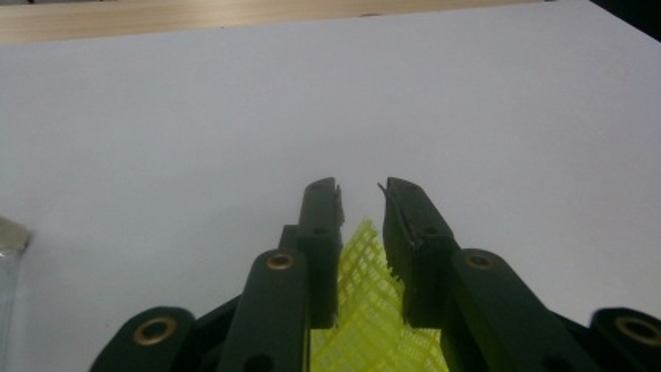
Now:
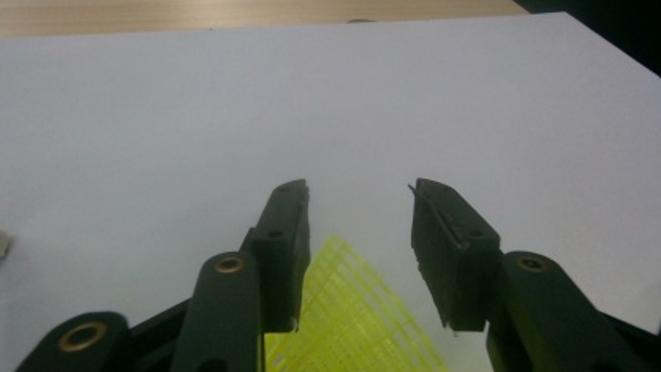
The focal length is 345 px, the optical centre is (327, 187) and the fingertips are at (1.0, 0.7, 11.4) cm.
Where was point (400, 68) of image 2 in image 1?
[408, 61]
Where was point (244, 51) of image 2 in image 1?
[254, 48]
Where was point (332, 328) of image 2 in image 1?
[356, 322]
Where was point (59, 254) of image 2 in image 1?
[76, 247]
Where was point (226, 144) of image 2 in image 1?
[238, 144]
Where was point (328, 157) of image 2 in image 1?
[337, 154]
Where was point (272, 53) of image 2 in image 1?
[282, 49]
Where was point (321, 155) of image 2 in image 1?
[331, 153]
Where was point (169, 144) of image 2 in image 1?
[182, 144]
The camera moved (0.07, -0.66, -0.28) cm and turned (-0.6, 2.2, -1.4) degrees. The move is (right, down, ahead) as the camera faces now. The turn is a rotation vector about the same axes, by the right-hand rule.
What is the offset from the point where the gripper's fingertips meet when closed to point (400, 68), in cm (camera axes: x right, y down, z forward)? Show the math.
Match in image 1: (408, 61)
Lens distortion: small
With the camera's turn undone = (408, 61) rotated by (0.6, -2.2, 1.4) degrees = (397, 60)
Shift in y = 60 - 68 = -8 px, too small to triangulate
Depth by eye ≈ 26.6 cm
Right of the camera = (x - centre x) × depth / focal length = (400 - 327) × 26.6 / 345 = 5.6 cm
Down from the camera = (y - centre y) × depth / focal length = (68 - 187) × 26.6 / 345 = -9.2 cm
From the fingertips = (right, down, depth) - fingertips = (5.6, -9.2, 26.6) - (1.0, 0.7, 11.4) = (4.6, -9.9, 15.2) cm
Between the fingers? no
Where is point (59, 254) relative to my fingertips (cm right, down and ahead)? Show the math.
Match in image 1: (76, 247)
Lens distortion: small
With the camera's turn undone = (76, 247) rotated by (0.6, -2.2, 1.4) degrees = (54, 239)
Shift in y = 239 - 254 = -15 px
Pixels from centre = 239 - 187 = 52 px
Depth = (focal length × move down - pixels from centre × move ahead) / shift = (345 × (-0.66) - 52 × (-0.28)) / (-15) = (-227.7 - (-14.56)) / (-15) = -213.14 / (-15) = 14.2 cm
Right of the camera ≈ -11.2 cm
Down from the camera ≈ 2.8 cm
From the fingertips = (right, down, depth) - fingertips = (-11.2, 2.8, 14.2) - (1.0, 0.7, 11.4) = (-12.2, 2.1, 2.8) cm
Between the fingers? no
